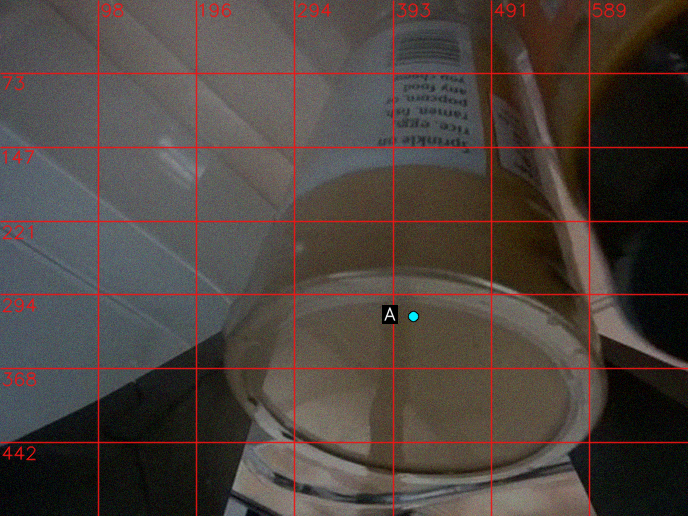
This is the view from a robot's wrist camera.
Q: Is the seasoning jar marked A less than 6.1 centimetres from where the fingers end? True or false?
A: True.
